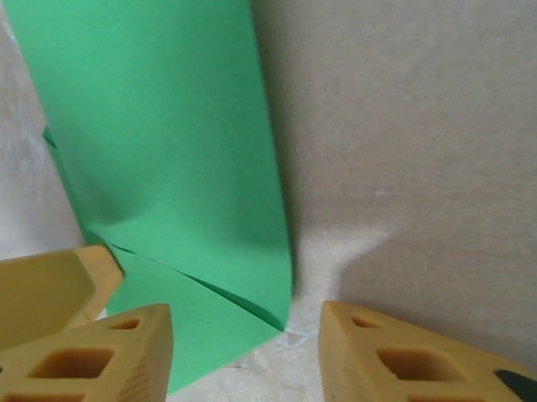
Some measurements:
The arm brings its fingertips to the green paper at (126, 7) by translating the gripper 3cm to the left, 6cm up and 3cm forward.
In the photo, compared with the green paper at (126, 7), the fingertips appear lower.
